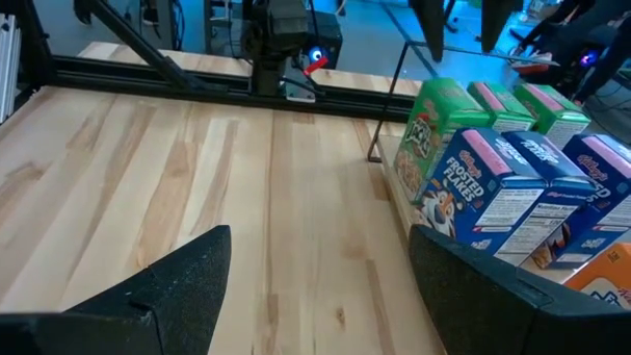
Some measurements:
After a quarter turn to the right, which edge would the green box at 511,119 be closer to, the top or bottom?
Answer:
Bottom.
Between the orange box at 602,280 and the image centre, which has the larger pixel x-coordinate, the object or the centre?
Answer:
The object.
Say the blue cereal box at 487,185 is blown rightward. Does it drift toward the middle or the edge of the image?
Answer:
The edge.
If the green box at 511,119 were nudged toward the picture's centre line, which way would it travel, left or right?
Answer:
Left.
